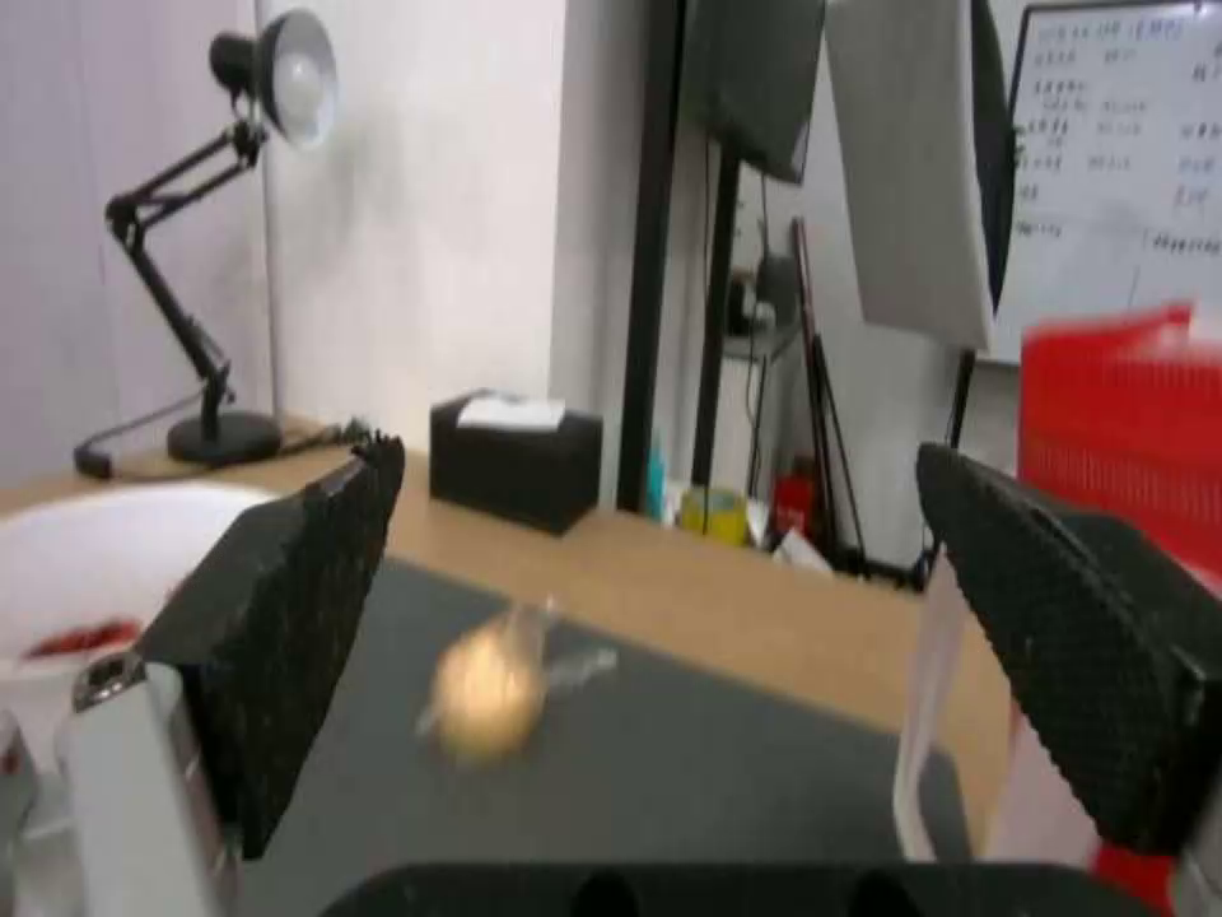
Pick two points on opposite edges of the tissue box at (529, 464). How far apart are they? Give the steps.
True size ~ 22.6 cm
Opposite edges: (430, 443), (598, 480)
Apparent size = sqrt((598 - 430)**2 + (480 - 443)**2) = 172 px
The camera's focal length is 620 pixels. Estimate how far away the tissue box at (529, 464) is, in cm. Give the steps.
Depth = focal length * true size / apparent size = 620 * 22.6 / 172 = 81.5 cm
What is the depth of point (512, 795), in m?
0.432
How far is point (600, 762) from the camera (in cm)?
46.5
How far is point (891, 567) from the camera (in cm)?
310.5
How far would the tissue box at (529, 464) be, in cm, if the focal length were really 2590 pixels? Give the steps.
Depth = focal length * true size / apparent size = 2590 * 22.6 / 172 = 340.3 cm
